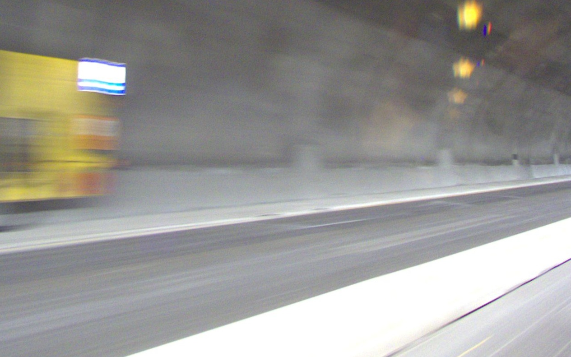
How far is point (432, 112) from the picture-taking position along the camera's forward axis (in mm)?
19953

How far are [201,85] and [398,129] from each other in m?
9.88

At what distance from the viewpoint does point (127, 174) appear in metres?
9.72

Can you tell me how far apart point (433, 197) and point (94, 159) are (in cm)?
1226

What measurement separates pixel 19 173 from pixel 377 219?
757 centimetres

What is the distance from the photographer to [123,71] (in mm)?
9401

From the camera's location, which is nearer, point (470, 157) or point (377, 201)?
point (377, 201)

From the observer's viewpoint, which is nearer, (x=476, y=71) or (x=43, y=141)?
(x=43, y=141)

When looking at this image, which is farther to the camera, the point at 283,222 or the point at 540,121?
the point at 540,121

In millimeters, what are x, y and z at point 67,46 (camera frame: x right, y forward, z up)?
(-4331, 8363, 2521)

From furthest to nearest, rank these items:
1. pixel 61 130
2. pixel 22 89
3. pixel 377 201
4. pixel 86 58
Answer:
pixel 377 201 → pixel 86 58 → pixel 61 130 → pixel 22 89

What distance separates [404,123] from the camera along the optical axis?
60.9ft

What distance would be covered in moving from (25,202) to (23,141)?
4.41ft

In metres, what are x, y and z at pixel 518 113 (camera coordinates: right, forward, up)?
(13.27, 27.35, 3.64)

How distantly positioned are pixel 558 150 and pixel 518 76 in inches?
609

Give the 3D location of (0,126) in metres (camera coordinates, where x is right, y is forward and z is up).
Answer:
(-4.81, 7.06, 0.84)

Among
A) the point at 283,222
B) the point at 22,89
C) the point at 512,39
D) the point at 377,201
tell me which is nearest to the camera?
the point at 22,89

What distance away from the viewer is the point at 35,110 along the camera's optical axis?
24.6 feet

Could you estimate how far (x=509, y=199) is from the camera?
16.2 meters

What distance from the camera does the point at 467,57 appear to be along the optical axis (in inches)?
748

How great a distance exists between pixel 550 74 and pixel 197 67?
73.9ft

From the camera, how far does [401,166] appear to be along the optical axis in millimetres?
18454

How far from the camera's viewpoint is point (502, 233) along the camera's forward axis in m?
9.15
